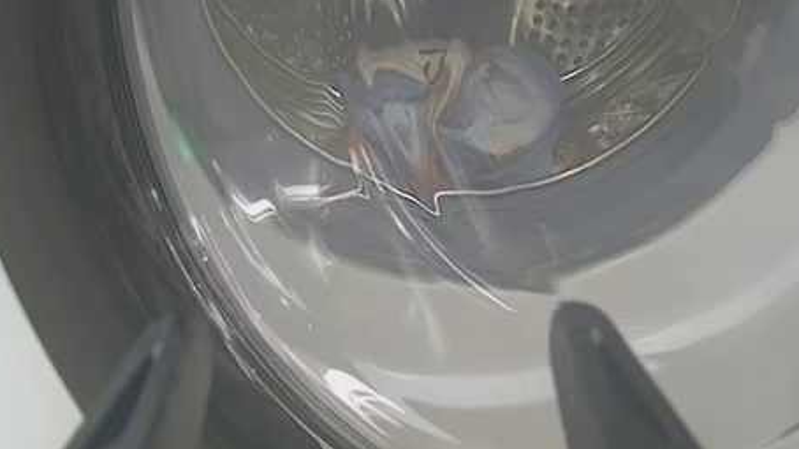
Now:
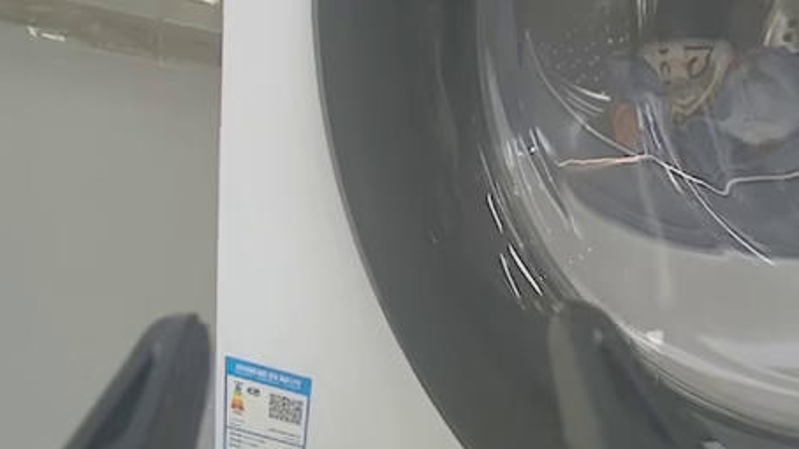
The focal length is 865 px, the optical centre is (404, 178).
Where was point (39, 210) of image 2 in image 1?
out of view
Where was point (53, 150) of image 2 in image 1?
out of view
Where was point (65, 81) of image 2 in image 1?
out of view
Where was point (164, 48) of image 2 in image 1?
out of view
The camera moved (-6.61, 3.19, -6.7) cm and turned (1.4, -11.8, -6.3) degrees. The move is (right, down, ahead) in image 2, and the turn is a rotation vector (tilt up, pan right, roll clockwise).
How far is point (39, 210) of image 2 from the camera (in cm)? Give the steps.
Match in image 1: out of view, so can't triangulate
Depth ≈ 99.1 cm
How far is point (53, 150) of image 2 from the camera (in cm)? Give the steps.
Match in image 1: out of view, so can't triangulate
Depth ≈ 109.8 cm
